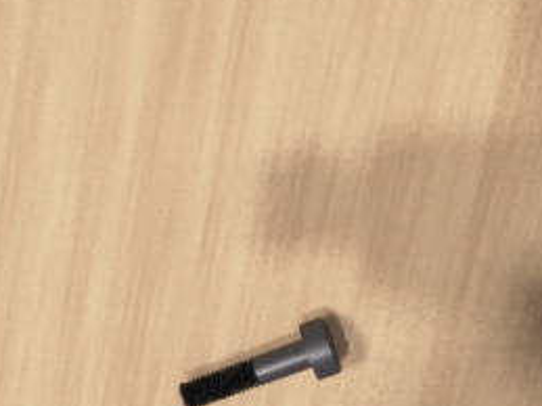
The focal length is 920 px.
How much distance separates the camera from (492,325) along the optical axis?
0.295 meters

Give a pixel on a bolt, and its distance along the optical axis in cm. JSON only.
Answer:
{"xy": [268, 367], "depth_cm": 28.3}

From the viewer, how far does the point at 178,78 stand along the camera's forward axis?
0.284 m

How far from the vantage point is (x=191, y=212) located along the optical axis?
0.952 ft

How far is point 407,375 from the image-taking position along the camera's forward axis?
0.298 meters
